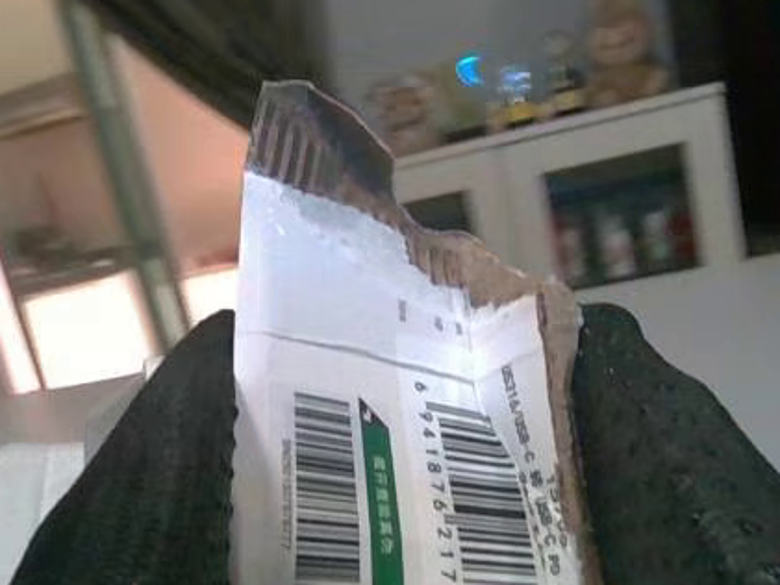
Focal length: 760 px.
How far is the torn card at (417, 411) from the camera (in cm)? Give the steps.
Physical size ≈ 4.0 cm
Edge pixels: (240, 409), (568, 414)
Apparent size = √((568 − 240)² + (414 − 409)²) = 328 px
Distance = focal length × physical size / apparent size = 760 × 4.0 / 328 = 9.3 cm
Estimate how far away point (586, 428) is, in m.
0.089
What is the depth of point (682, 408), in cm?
7.3
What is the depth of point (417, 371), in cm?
10.5
